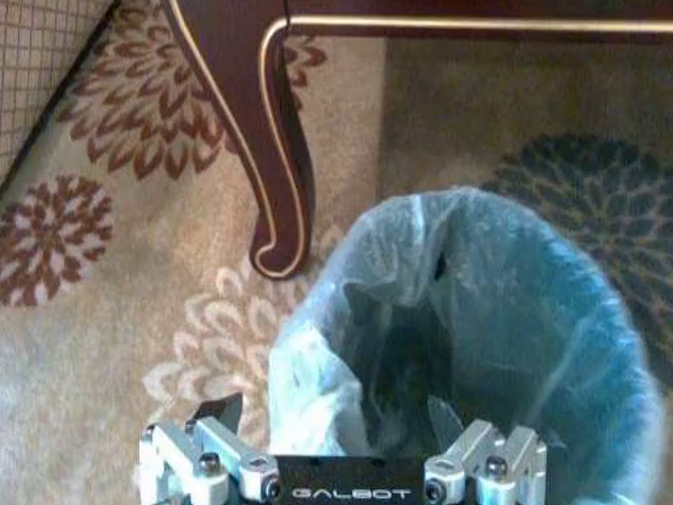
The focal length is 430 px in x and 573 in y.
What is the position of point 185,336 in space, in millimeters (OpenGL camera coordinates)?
(-210, -87, -583)

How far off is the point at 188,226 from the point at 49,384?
258mm

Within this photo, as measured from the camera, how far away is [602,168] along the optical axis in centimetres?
70.2

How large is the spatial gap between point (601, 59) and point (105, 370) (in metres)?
0.928

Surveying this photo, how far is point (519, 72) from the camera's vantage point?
2.777 ft

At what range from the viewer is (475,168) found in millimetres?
707

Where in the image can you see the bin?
(506, 329)

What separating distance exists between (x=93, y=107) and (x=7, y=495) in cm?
58.4

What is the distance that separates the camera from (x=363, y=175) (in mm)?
722

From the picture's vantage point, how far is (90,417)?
529 mm

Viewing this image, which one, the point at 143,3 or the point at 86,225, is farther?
the point at 143,3

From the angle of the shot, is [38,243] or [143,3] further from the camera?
[143,3]

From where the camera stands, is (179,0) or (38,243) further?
(38,243)

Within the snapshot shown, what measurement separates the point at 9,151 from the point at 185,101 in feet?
1.018

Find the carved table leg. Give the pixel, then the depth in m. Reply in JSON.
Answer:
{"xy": [283, 168], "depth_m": 0.532}

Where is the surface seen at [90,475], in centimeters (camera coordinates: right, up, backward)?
(-29.8, -20.2, -49.4)

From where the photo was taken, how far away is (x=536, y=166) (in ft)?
2.330

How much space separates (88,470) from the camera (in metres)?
0.497

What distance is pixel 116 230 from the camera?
68.4cm
